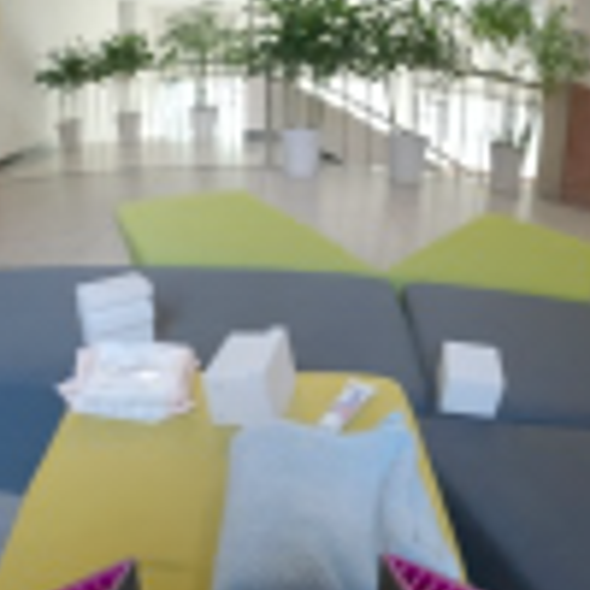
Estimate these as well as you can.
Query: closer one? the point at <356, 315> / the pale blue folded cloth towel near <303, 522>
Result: pale blue folded cloth towel near <303, 522>
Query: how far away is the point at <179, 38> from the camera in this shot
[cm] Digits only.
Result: 576.1
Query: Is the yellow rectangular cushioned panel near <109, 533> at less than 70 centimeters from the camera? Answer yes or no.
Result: yes
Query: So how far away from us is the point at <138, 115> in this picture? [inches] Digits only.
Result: 234.2
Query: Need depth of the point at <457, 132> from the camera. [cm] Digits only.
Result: 494.4
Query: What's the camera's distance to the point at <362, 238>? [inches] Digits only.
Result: 109.9
